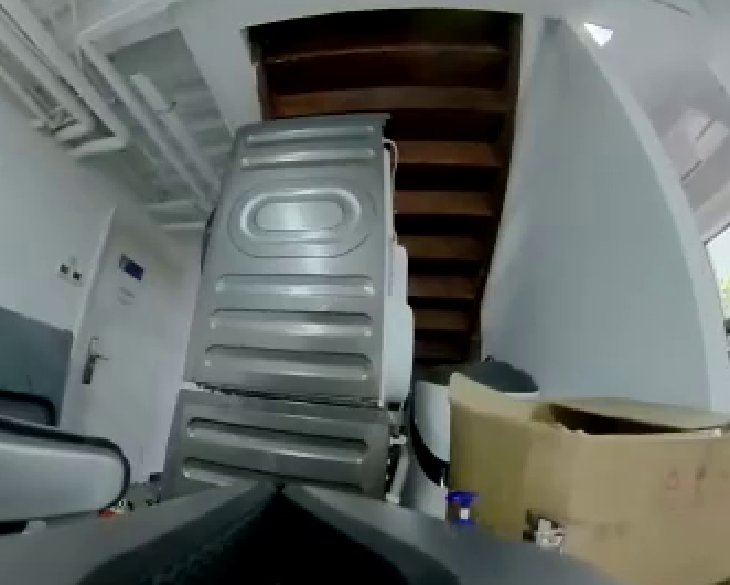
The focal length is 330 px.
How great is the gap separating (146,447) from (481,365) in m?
2.75

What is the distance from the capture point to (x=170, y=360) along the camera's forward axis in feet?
9.05

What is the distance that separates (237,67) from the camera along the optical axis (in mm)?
1406

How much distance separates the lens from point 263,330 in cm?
73.9

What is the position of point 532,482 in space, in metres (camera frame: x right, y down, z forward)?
(0.259, 0.268, 0.443)

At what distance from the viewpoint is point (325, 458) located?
642 mm

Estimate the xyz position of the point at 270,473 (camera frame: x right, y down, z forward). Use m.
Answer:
(-0.188, 0.385, 0.624)

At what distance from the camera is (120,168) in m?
2.09

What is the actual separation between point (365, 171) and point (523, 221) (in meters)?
1.29

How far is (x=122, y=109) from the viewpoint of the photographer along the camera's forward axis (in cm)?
152.0

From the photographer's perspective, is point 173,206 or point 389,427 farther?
point 173,206

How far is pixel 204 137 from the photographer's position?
2.10 m

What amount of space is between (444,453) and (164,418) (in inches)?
102.91

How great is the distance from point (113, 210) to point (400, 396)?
2.49 m

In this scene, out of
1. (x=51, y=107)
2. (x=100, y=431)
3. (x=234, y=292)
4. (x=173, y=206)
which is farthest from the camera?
(x=173, y=206)

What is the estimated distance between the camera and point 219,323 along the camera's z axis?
0.74 meters

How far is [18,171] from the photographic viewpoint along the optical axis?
1.21 metres

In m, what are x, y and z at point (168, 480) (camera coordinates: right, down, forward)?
(-0.436, 0.436, 0.604)

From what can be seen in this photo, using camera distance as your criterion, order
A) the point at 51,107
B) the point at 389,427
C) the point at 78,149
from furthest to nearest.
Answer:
the point at 78,149
the point at 51,107
the point at 389,427

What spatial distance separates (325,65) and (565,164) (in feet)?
3.87

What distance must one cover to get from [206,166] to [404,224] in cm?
133.7

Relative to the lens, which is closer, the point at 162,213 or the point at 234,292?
the point at 234,292

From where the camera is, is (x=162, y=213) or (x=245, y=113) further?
(x=162, y=213)
